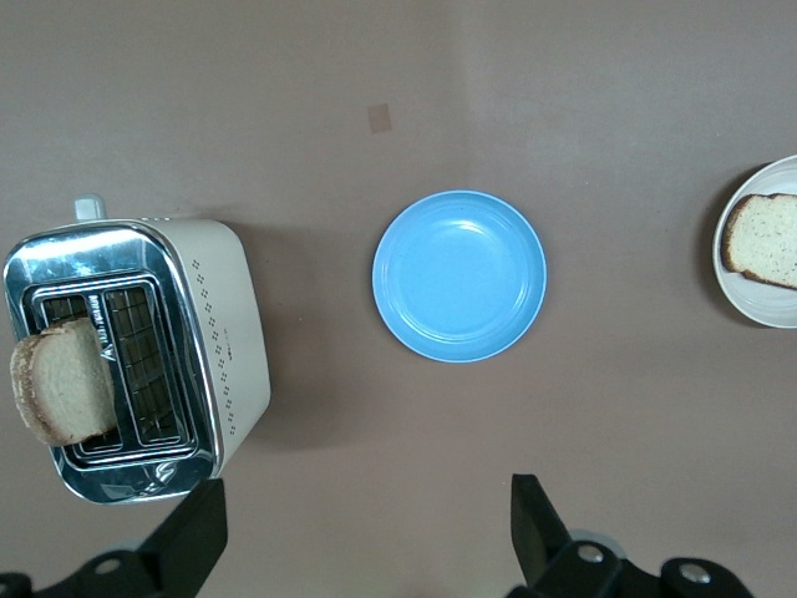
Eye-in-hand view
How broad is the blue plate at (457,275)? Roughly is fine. 20 cm
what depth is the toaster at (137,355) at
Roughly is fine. 42 cm
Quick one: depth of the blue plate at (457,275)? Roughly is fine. 57 cm
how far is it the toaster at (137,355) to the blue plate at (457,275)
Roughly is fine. 34 cm
